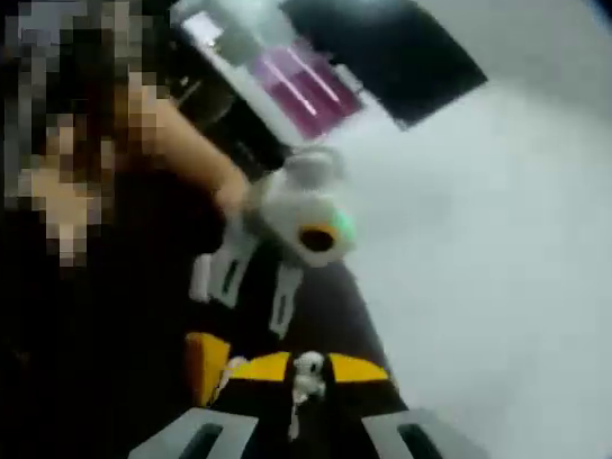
Find the depth of the spot at pixel x=275, y=234. I need it in m. Just the number.
0.170
How much further from the lens than the spot at pixel x=298, y=423 is the spot at pixel x=406, y=294 in m? Just the number.
0.521
Which one's further back, the spot at pixel x=226, y=297 or the spot at pixel x=428, y=241?
spot at pixel x=428, y=241
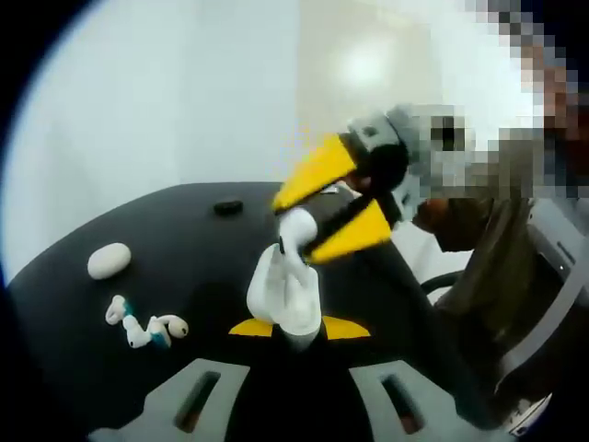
Find the depth of the spot at pixel x=240, y=312. I need it in m. Just the number.
0.128
How much further from the lens than the spot at pixel x=165, y=331 is the spot at pixel x=163, y=131 in m? Just the number.
0.479
Which one's further back, the spot at pixel x=401, y=183 or the spot at pixel x=259, y=120?
spot at pixel x=259, y=120
